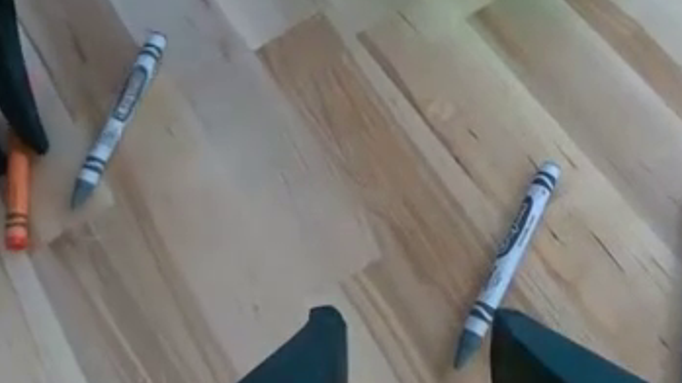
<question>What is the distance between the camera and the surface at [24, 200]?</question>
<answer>That's 0.28 m.</answer>
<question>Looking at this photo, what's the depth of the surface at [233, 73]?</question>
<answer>The depth is 0.30 m.</answer>
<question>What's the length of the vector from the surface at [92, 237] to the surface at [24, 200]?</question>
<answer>Somewhere around 0.04 m.</answer>
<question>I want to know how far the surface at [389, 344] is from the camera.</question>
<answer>I'd say 0.24 m.</answer>
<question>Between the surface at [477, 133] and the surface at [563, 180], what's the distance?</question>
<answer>I'd say 0.04 m.</answer>
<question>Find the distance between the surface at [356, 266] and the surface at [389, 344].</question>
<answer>The distance is about 0.03 m.</answer>
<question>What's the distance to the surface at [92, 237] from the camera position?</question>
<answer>0.28 m or so.</answer>
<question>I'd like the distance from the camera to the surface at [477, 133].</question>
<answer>It's roughly 0.28 m from the lens.</answer>
